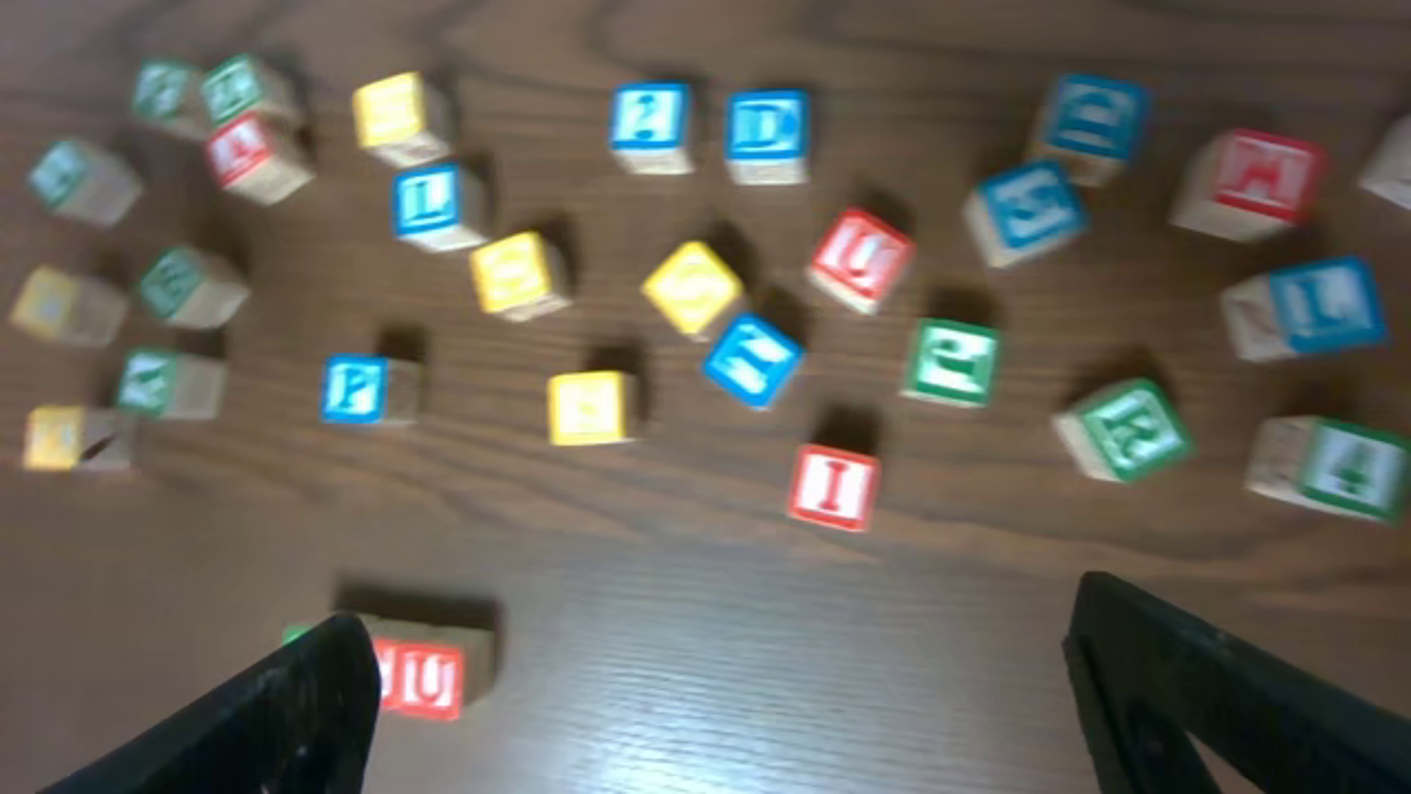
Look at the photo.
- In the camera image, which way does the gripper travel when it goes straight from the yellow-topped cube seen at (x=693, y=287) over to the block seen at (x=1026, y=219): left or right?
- Right.
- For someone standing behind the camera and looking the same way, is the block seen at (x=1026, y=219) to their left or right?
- Right.
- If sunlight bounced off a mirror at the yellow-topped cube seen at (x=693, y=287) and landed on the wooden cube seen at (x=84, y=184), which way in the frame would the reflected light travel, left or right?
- Left.
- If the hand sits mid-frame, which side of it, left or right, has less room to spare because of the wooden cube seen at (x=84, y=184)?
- Left.
